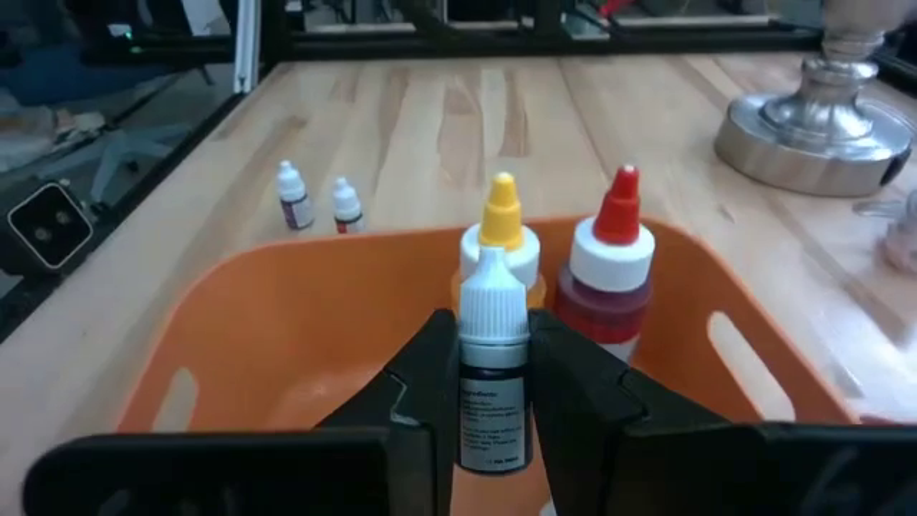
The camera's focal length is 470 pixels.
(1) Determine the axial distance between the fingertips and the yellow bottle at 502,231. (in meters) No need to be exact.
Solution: 0.05 m
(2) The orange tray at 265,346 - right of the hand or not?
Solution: nope
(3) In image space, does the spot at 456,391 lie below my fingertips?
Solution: yep
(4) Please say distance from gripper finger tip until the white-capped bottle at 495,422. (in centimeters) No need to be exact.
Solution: 2 cm
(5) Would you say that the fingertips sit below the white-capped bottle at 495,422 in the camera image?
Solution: nope
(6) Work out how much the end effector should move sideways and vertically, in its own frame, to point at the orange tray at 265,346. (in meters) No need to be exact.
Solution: left by 0.09 m; down by 0.05 m
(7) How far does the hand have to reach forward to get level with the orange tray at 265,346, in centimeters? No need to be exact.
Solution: 8 cm
